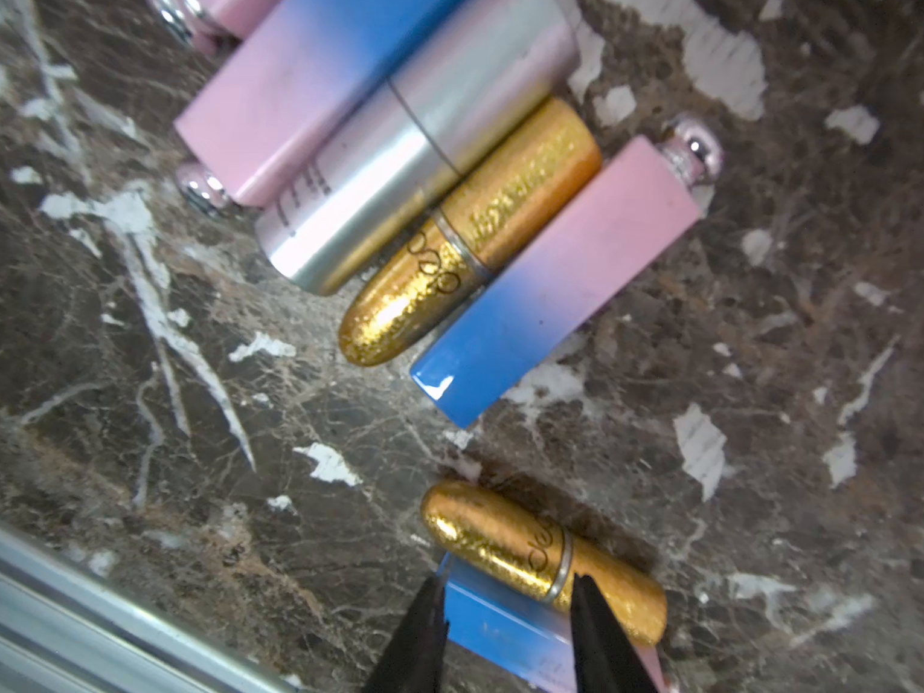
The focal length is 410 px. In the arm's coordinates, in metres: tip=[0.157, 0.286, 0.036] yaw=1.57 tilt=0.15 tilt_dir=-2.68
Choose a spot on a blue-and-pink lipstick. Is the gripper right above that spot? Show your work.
Blue-and-pink lipstick: pixel (495, 633)
Where the gripper would land: (512, 510)
Gap right in the picture: about -0.004 m
Gap up in the picture: about -0.032 m
Picture right, in the arm's axes = (cos(yaw), sin(yaw)) = (cos(1.57), sin(1.57)) = (0.001, 1.000)
Picture up, in the arm's axes = (-sin(yaw), cos(yaw)) = (-1.000, 0.001)
Move = gap right * picture right + gap up * picture up = -0.004 * (0.001, 1.000) + (-0.032) * (-1.000, 0.001) = (0.032, -0.004) m
New position = tip + move = (0.157, 0.286) + (0.032, -0.004) = (0.189, 0.282) m
Length of the move = sqrt(0.032^2 + (-0.004)^2) = 0.032 m
Lined up (within 0.02 m)? 0.032 >= 0.02, so no
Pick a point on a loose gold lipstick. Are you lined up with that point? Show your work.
Loose gold lipstick: pixel (513, 545)
Where the gripper would land: (512, 510)
Gap right in the picture: about 0.001 m
Gap up in the picture: about -0.007 m
Picture right, in the arm's axes = (cos(yaw), sin(yaw)) = (cos(1.57), sin(1.57)) = (0.001, 1.000)
Picture up, in the arm's axes = (-sin(yaw), cos(yaw)) = (-1.000, 0.001)
Move = gap right * picture right + gap up * picture up = 0.001 * (0.001, 1.000) + (-0.007) * (-1.000, 0.001) = (0.007, 0.001) m
New position = tip + move = (0.157, 0.286) + (0.007, 0.001) = (0.164, 0.287) m
Length of the move = sqrt(0.007^2 + 0.001^2) = 0.007 m
Lined up (within 0.02 m)? 0.007 < 0.02, so yes
